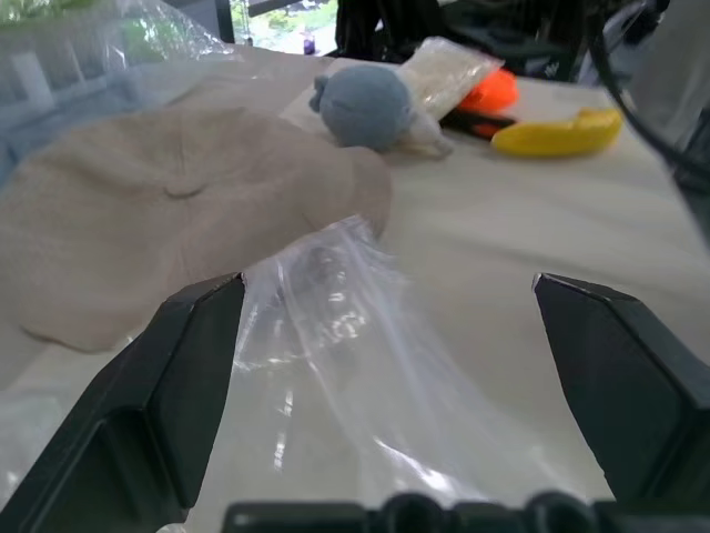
[request] How far does the blue-grey plush at (x=361, y=106) lie from the point of view of this shot? (Unit: inches) Number only.
[reply] 14.6
[request] How far does the spot at pixel (x=59, y=237) lie from the point of view of this shot? (Unit: inches) Number only.
[reply] 9.7
[request] How far does the cap at (x=166, y=211) lie from the point of view of this shot? (Unit: inches) Number only.
[reply] 10.5
